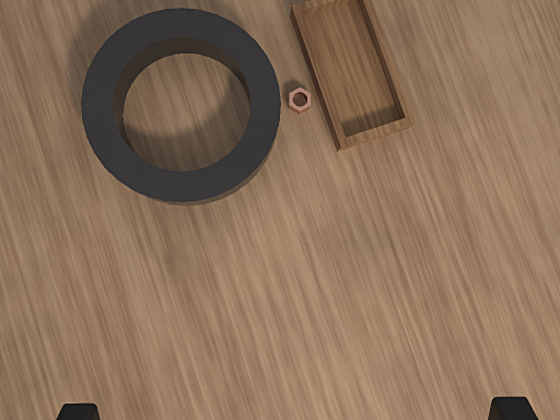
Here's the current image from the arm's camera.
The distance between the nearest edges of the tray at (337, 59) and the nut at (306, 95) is 0.005m.
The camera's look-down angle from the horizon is 84 deg.
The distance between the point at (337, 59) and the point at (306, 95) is 0.030m.
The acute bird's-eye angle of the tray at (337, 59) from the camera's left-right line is 71 deg.
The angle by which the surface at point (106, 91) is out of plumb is 90 deg.
